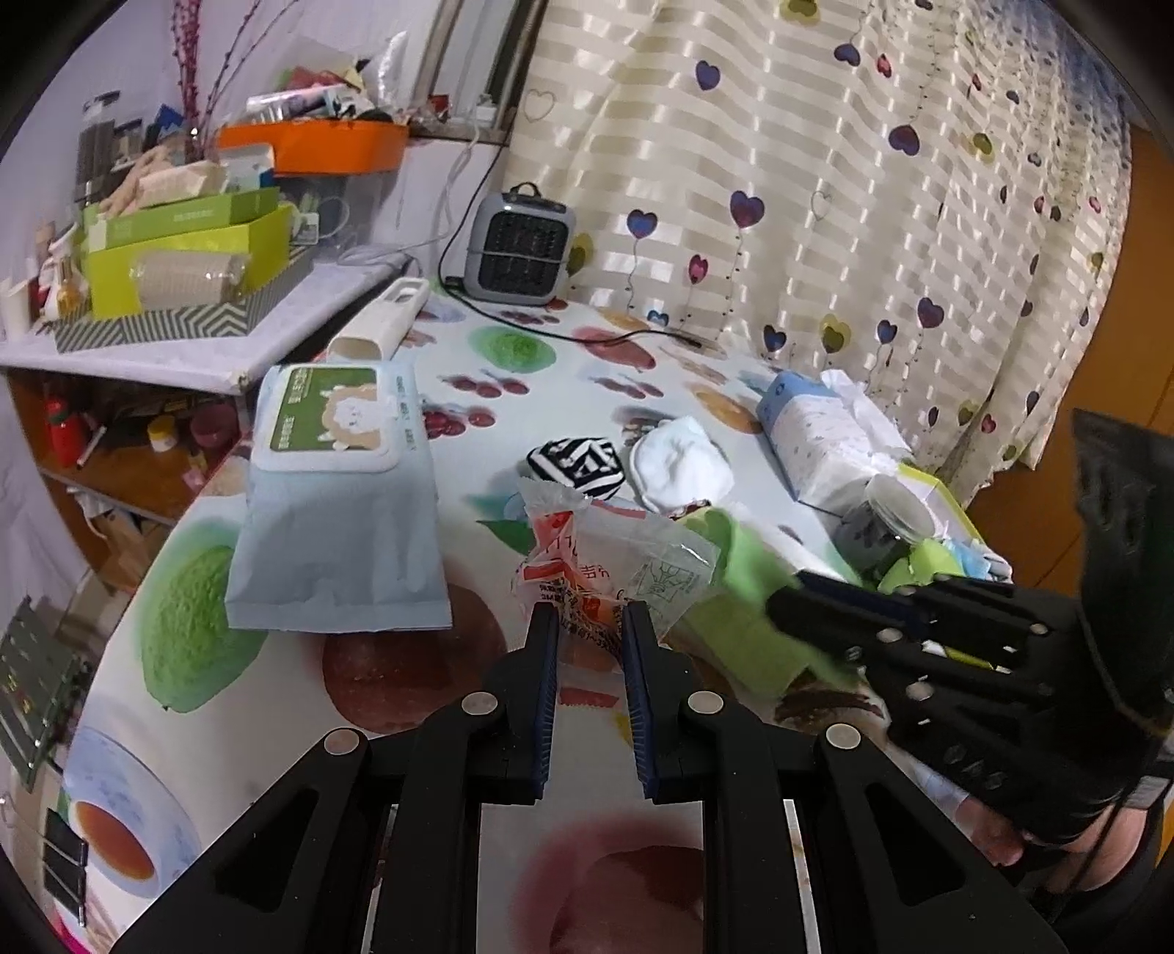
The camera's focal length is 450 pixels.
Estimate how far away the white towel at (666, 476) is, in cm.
29.8
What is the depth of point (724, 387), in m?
0.49
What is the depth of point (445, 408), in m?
0.31
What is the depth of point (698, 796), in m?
0.07
